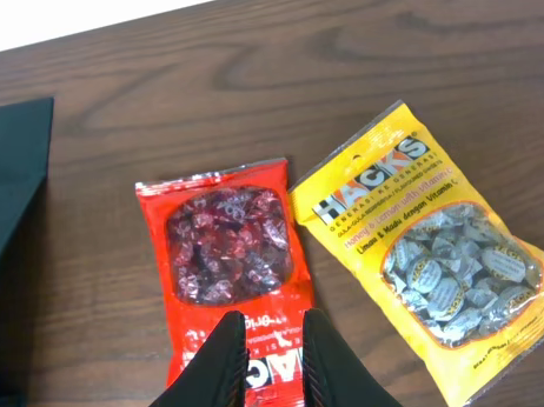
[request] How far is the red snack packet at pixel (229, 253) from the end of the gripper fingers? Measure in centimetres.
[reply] roughly 15.7 centimetres
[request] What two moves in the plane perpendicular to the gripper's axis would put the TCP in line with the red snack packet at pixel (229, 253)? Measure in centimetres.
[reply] 2.7 centimetres to the left / 6.4 centimetres down
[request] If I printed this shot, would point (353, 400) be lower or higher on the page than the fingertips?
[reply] lower
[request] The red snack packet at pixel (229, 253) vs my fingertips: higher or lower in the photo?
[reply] higher
